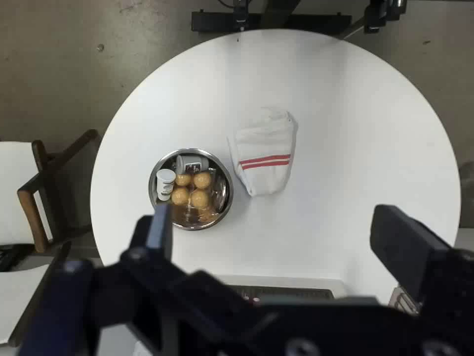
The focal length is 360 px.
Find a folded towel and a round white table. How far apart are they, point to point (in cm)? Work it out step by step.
Folded towel: at (265, 143), depth ≈ 89.2 cm
Round white table: at (399, 149), depth ≈ 89.9 cm
Difference across the image ≈ 33.3 cm
Depth difference = 89.9 - 89.2 = 0.7 cm
Total distance = √(difference across the image² + depth difference²) = √(33.3² + 0.7²) = 33.3 cm
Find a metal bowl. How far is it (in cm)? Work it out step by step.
Position in the image: (207, 224)
Edges: (161, 159), (223, 217)
Apparent size = √((223 - 161)² + (217 - 159)²) = 85 px
True size ≈ 21.0 cm
Distance from the camera = focal length · true size / apparent size = 360 · 21.0 / 85 = 88.9 cm
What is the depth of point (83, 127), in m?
1.849
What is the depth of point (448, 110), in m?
1.690
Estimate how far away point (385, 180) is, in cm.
92.3
